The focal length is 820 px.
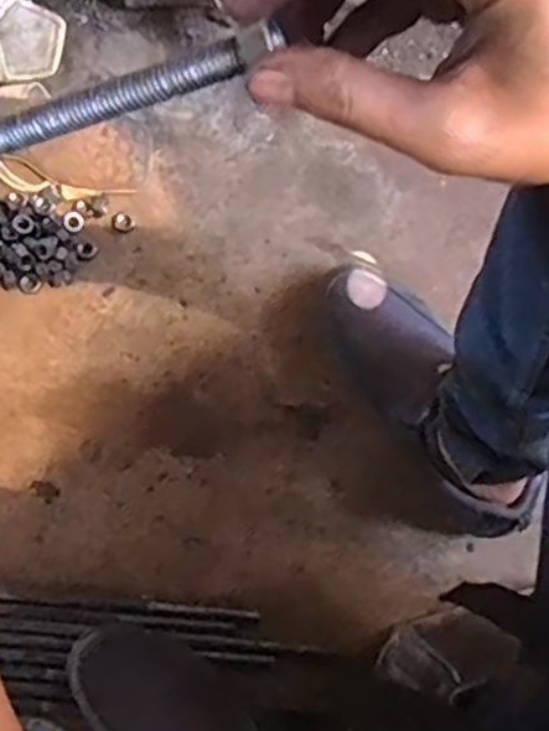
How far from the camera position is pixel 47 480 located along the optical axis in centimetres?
74.0

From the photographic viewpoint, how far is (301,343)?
2.533ft

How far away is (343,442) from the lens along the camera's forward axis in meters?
0.761

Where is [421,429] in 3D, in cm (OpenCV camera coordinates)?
(11.9, 5.1, 67.8)

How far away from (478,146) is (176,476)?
567mm

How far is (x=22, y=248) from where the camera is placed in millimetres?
754

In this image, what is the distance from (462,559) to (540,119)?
0.582 m

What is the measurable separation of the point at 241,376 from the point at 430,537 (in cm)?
22.2

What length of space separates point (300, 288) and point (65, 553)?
325 mm

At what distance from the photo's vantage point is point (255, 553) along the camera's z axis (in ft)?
2.430

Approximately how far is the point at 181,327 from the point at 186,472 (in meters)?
0.135

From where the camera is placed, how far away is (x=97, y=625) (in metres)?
0.709

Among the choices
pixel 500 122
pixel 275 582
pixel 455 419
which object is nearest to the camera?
pixel 500 122

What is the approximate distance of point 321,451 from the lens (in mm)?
760

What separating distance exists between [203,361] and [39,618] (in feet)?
0.877

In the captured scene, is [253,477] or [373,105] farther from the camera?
[253,477]

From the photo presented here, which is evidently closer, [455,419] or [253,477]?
[455,419]

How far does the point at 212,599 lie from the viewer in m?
0.729

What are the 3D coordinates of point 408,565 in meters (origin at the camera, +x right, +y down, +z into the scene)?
(0.117, 0.175, 0.743)

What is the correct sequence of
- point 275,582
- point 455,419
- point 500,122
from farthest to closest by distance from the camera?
point 275,582
point 455,419
point 500,122

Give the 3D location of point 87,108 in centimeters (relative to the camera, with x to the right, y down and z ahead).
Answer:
(-6.1, -8.3, 25.6)

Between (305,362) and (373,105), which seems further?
(305,362)

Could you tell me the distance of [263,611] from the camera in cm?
72.8
